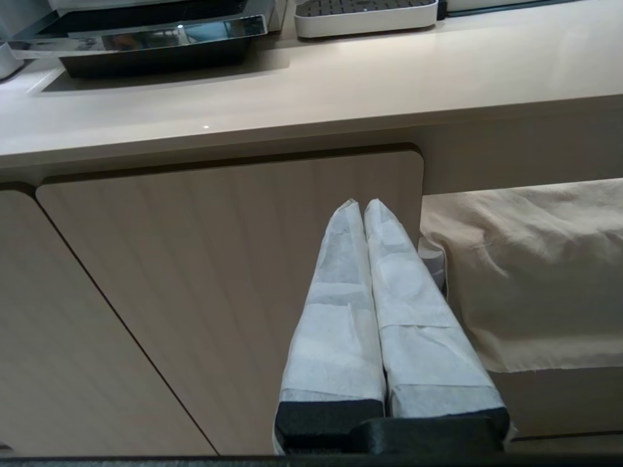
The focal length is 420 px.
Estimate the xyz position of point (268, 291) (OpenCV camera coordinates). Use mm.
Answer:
(-54, 76, 550)

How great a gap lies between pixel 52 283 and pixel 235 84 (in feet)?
1.12

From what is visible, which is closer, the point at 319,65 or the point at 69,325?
the point at 319,65

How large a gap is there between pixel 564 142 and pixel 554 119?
0.03 metres

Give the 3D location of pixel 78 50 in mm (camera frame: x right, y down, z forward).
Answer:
(-262, -207, 484)

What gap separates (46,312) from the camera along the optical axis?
0.58 meters

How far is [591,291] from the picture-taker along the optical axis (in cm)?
70.3

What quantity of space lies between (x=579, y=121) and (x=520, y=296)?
0.40m

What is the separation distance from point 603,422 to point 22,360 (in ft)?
3.74

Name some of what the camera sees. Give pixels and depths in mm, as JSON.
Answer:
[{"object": "cupboard door", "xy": [170, 272], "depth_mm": 524}]

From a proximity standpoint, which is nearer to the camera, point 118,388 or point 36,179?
point 36,179

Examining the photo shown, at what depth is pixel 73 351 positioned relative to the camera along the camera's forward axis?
25.45 inches

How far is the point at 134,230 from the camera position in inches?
18.82

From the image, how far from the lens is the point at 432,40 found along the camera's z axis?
52.0cm

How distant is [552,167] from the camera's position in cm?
43.4

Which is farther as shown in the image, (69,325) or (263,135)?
(69,325)

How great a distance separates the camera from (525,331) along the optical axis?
0.73 m

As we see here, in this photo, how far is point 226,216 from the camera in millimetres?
461
